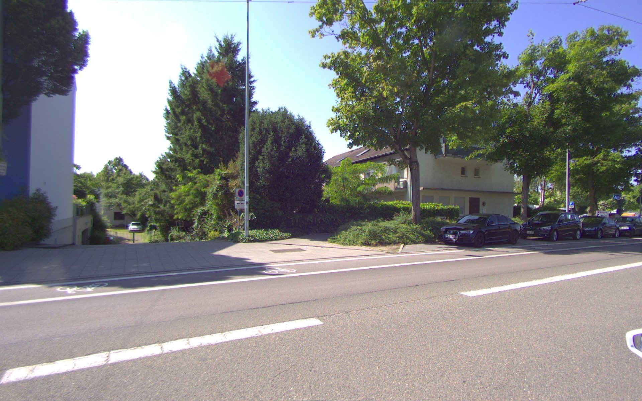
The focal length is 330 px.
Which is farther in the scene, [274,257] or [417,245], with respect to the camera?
[417,245]

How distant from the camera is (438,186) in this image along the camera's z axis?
27.9 metres

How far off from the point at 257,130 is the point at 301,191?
373 centimetres

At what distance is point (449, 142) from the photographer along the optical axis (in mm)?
24471

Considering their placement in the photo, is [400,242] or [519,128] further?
[519,128]

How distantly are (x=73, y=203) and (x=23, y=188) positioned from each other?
37.1 ft

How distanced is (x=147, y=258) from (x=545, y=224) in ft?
64.5

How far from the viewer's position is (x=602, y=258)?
33.4 ft

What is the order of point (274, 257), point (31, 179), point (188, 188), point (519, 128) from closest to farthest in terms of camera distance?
point (274, 257) → point (31, 179) → point (519, 128) → point (188, 188)

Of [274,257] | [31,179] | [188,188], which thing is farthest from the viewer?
[188,188]

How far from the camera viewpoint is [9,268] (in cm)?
786

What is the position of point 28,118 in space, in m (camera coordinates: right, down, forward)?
(-11.82, -3.26, 13.19)

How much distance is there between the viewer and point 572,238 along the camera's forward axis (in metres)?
18.4

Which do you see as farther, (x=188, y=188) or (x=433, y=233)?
(x=188, y=188)

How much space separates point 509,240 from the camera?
16405 mm

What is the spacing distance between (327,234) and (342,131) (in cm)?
542

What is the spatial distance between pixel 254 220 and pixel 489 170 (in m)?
25.1

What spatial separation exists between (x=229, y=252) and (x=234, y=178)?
24.9 feet

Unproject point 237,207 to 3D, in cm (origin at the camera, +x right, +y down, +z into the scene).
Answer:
(-478, 24, 1841)

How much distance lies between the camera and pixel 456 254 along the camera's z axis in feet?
36.4

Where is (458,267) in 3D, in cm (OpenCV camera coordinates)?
(343, 157, 838)

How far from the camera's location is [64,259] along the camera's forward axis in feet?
29.9

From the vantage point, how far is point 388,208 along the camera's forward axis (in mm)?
20887
